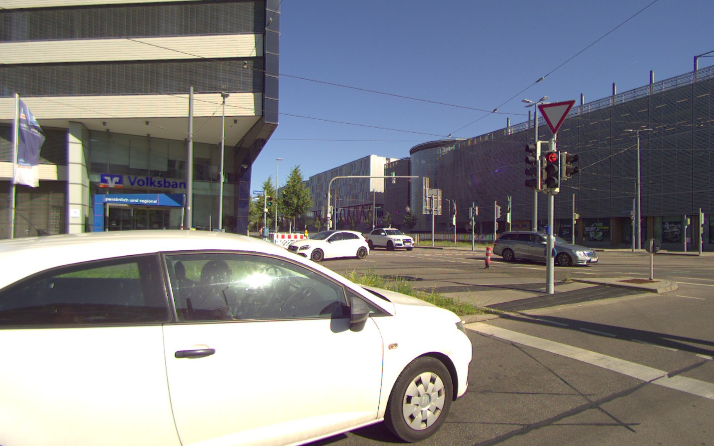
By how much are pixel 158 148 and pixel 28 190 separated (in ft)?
31.2

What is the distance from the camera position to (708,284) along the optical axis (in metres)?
10.2

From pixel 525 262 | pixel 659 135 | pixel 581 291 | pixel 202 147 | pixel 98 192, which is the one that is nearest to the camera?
pixel 581 291

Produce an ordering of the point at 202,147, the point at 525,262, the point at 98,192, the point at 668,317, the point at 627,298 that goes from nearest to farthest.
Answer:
1. the point at 668,317
2. the point at 627,298
3. the point at 525,262
4. the point at 98,192
5. the point at 202,147

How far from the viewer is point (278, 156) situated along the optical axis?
40.8m

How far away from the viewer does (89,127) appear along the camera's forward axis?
29.3 meters

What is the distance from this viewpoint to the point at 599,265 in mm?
15508

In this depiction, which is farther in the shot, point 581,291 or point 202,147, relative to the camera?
point 202,147

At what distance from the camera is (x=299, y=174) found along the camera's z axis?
36.9 meters

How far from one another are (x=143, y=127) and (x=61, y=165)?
6452 mm

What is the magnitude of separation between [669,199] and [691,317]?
2419 inches

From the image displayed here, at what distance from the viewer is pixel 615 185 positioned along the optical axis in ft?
199

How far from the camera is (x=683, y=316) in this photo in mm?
6537

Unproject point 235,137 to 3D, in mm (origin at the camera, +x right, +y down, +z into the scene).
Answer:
(-9871, -6686, 31621)

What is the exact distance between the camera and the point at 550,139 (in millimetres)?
9001

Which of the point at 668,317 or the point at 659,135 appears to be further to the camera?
the point at 659,135

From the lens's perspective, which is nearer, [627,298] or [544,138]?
[627,298]

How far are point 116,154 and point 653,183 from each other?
67.1 metres

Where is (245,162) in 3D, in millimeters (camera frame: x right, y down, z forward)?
(-8950, -4665, 31339)

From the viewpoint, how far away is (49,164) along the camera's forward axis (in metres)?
28.5

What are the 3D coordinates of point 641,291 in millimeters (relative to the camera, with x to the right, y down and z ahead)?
(6726, 1559, 8962)

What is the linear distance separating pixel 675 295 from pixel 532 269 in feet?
15.8

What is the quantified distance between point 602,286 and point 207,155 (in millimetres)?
31230
